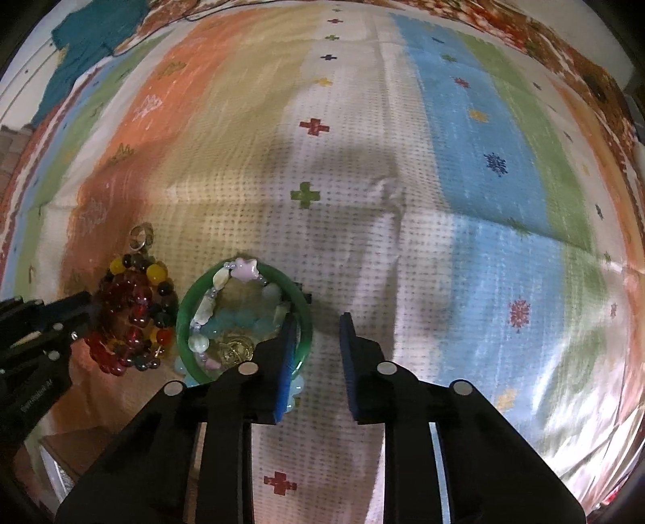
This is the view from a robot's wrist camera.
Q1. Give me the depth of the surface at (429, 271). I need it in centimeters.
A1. 12.5 cm

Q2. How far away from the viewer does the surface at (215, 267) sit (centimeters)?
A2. 12.8 cm

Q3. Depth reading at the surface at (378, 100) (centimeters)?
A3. 16.0 cm

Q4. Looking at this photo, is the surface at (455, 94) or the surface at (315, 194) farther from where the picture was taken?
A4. the surface at (455, 94)

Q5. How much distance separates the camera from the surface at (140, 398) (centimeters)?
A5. 11.2 cm

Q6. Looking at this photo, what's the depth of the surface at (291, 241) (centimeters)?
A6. 13.1 cm

